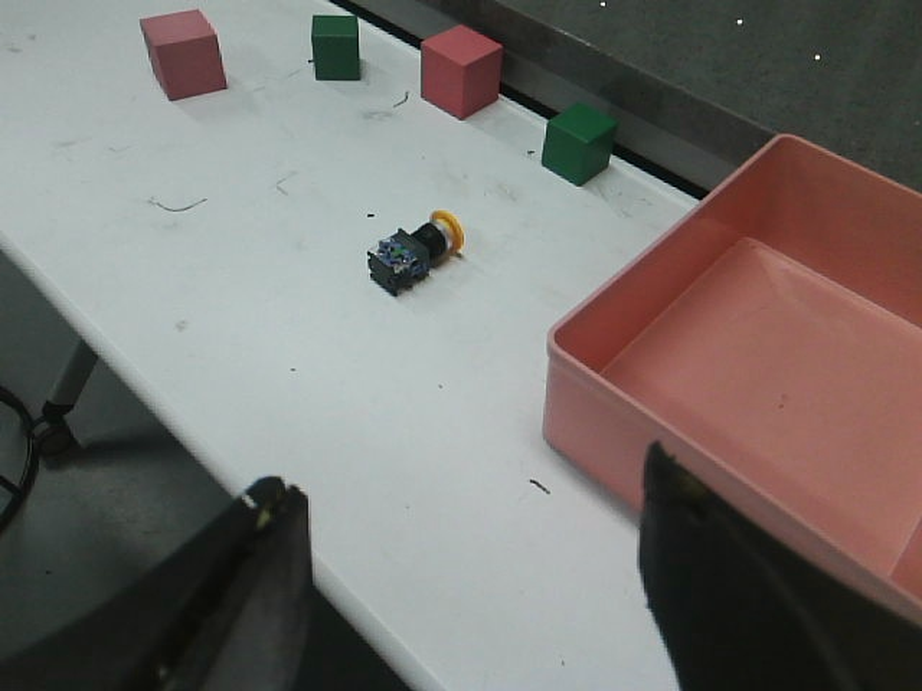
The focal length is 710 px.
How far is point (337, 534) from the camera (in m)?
0.434
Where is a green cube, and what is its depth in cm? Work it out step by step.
Location: (581, 133)
Edges: (567, 178), (588, 106)
Span in pixels = √((588 − 567)² + (178 − 106)²) = 75 px
Physical span ≈ 6.9 cm
Distance = focal length × physical span ÷ span in pixels = 710 × 6.9 ÷ 75 = 65.3 cm
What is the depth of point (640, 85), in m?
0.645
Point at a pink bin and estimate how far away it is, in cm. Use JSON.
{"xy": [754, 346], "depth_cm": 54.8}
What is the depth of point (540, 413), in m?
0.501
